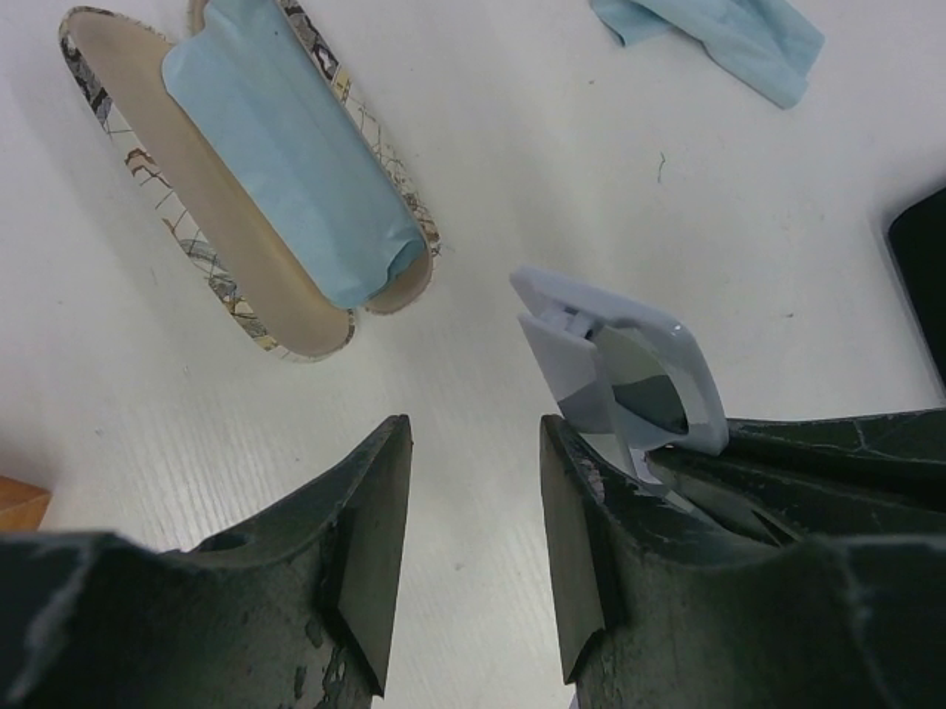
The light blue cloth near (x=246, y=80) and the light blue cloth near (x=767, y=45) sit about 282 mm from each other.
